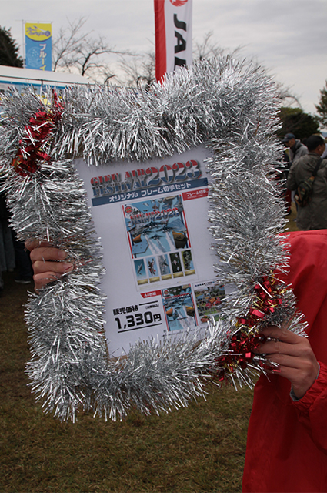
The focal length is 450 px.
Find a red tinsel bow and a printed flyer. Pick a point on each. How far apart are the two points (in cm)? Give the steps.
Red tinsel bow: pixel (251, 326), depth ≈ 67.2 cm
Printed flyer: pixel (154, 246), depth ≈ 72.1 cm
Offset in the image plane ≈ 18.8 cm
Depth offset = 72.1 - 67.2 = 4.9 cm
Distance = sqrt(offset in the image plane^2 + depth offset^2) = sqrt(18.8^2 + 4.9^2) = 19.4 cm
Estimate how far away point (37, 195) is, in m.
0.663
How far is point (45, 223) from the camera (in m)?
0.669
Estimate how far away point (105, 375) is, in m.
0.679
